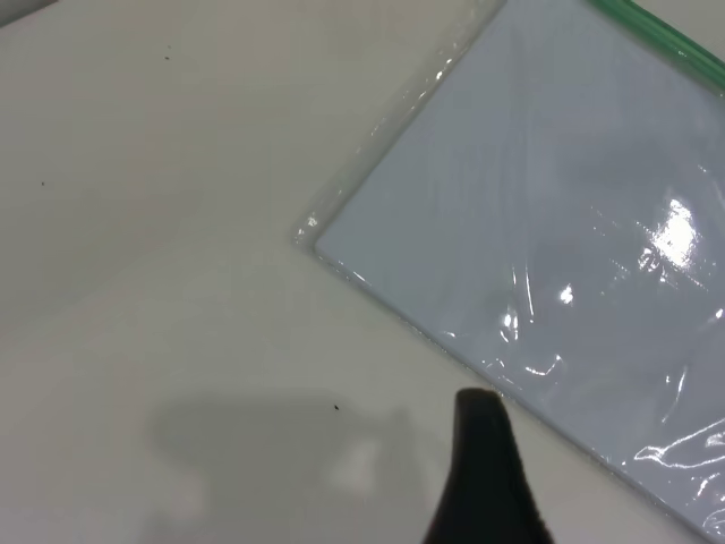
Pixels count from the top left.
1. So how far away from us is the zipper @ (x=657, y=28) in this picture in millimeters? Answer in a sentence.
Along the camera's viewing axis, the zipper @ (x=657, y=28) is 411 mm out.
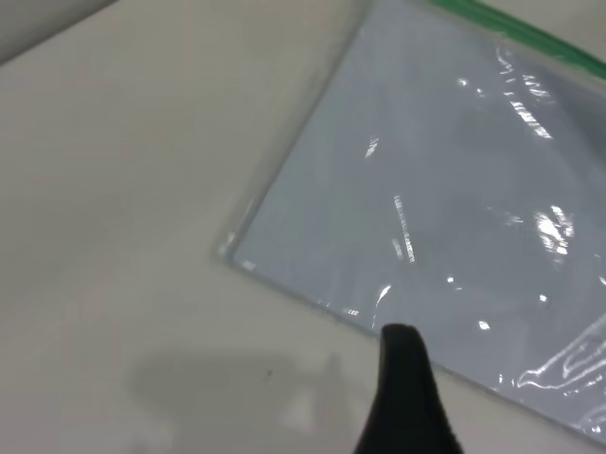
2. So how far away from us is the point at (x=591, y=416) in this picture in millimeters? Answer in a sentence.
Along the camera's viewing axis, the point at (x=591, y=416) is 366 mm out.
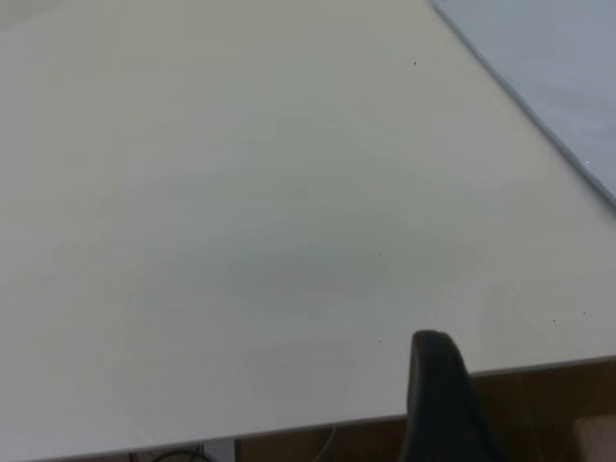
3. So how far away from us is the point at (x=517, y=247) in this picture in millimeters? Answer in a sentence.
Along the camera's viewing axis, the point at (x=517, y=247) is 497 mm out.
